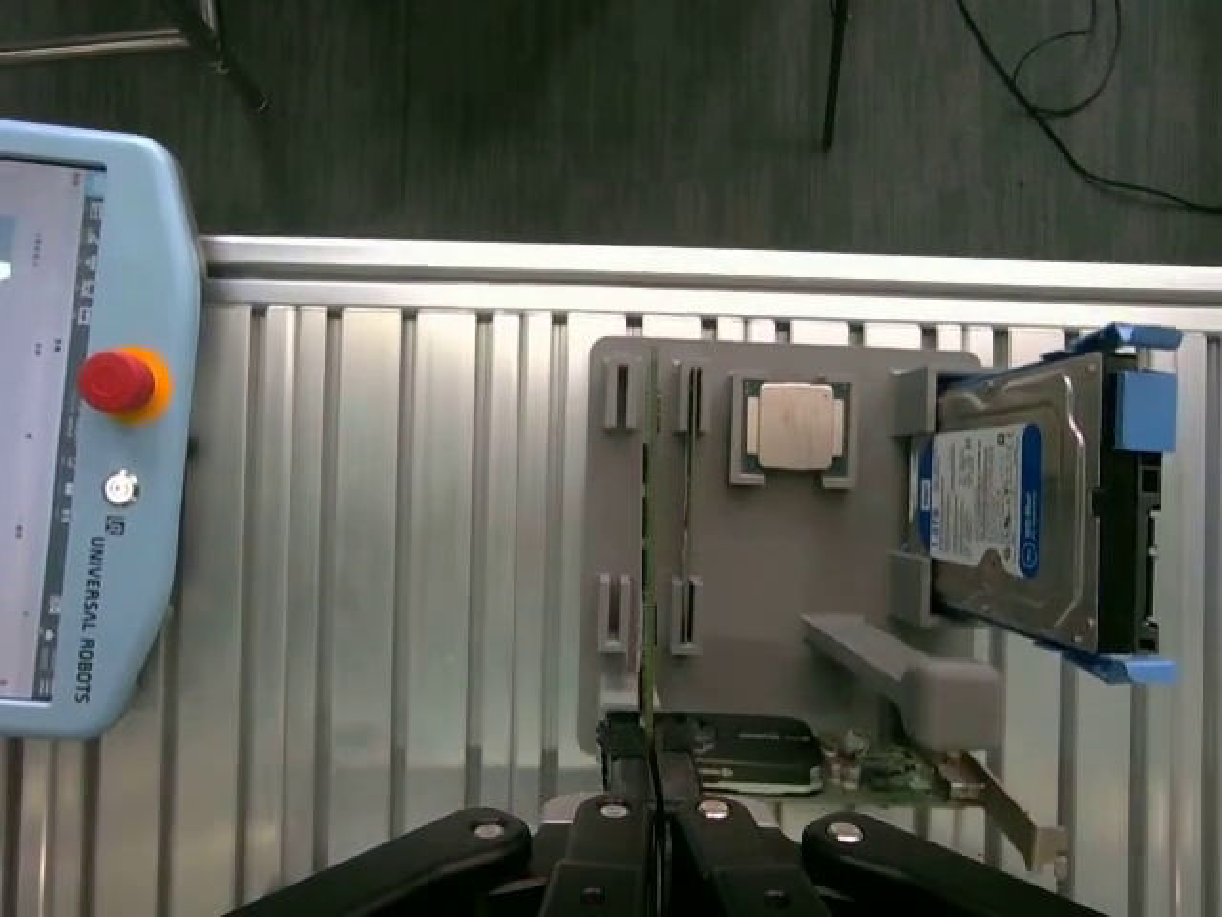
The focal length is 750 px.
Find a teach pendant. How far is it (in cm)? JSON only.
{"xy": [88, 419], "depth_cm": 35.9}
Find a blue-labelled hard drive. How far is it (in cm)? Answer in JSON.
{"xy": [1012, 497], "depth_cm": 29.3}
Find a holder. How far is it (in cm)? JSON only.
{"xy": [762, 629], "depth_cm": 39.0}
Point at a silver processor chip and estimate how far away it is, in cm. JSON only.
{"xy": [795, 419], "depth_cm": 38.0}
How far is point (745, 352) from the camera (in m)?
0.394
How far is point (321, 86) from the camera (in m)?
1.242
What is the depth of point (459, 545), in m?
0.396
